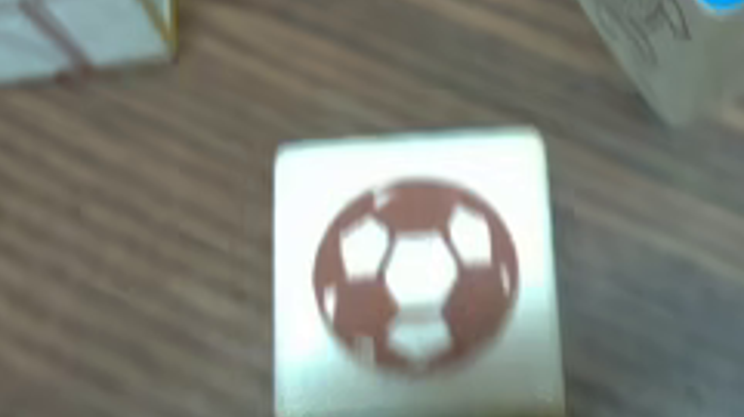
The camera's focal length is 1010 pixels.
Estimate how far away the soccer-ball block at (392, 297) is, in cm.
10.5
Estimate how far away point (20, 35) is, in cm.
13.2
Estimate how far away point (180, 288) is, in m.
0.136
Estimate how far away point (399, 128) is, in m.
0.141
